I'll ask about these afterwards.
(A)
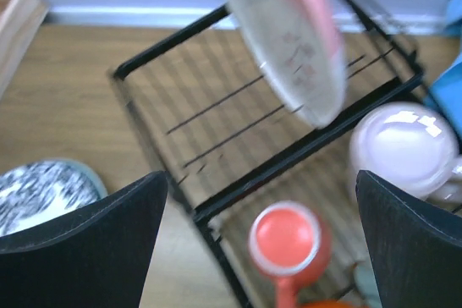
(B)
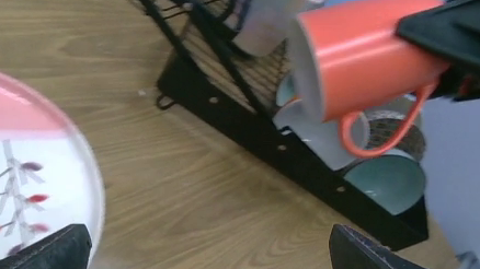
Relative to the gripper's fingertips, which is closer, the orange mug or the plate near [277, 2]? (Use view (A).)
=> The orange mug.
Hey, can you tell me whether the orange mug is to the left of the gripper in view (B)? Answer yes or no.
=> No.
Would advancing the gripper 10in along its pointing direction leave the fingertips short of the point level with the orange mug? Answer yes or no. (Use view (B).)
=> No.
